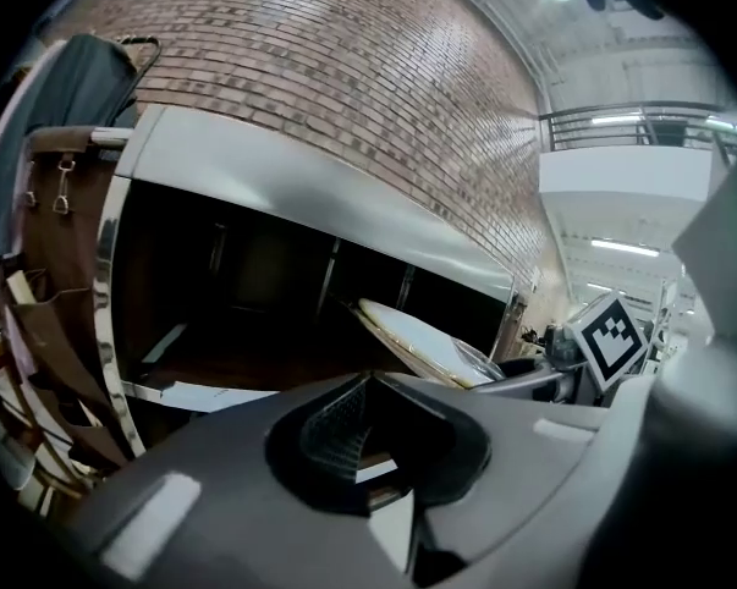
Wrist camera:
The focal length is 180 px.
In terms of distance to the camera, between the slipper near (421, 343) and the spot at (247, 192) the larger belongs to the slipper near (421, 343).
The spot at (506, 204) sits 125.9 cm from the camera.
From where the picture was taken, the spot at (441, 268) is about 27.5 cm away.
